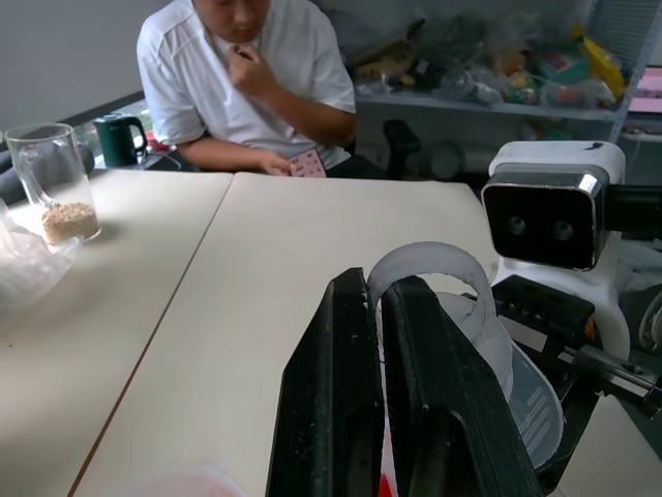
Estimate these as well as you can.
**How far do you reckon the white shirt seen at (214, 101) is from the surface at (278, 101) in millimeters?**
147

**Depth of the surface at (541, 159) from the viewer in millimeters?**
156

**Quick check: how far is the surface at (319, 124) from the surface at (405, 246) in millimeters?**
932

**How far back from the lens is the white shirt seen at (214, 101) in millimeters?**
918

**distance from camera to the surface at (278, 101) in millimeters?**
908

**Need the closer of the surface at (202, 24) and the surface at (601, 282) to the camera.**
surface at (601, 282)

**Find the depth of the surface at (319, 124). I need it in millimeters.**
969

